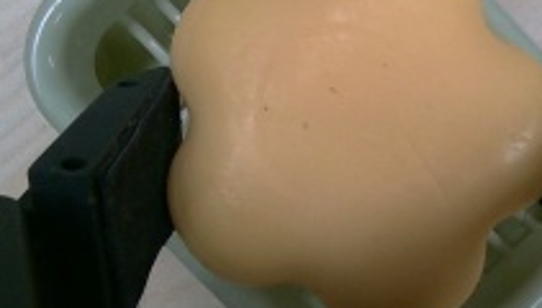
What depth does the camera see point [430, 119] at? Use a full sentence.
Point [430, 119] appears at a camera distance of 3.0 in.
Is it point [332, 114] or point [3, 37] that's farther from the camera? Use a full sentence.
Comparing point [332, 114] with point [3, 37], the object at greater depth is point [3, 37].
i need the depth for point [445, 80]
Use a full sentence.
Judging by eye, point [445, 80] is 3.0 in from the camera.
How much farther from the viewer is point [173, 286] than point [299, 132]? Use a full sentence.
From the viewpoint, point [173, 286] is farther than point [299, 132] by approximately 3.1 in.
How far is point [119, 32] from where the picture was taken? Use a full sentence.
The photo places point [119, 32] at a depth of 5.0 in.
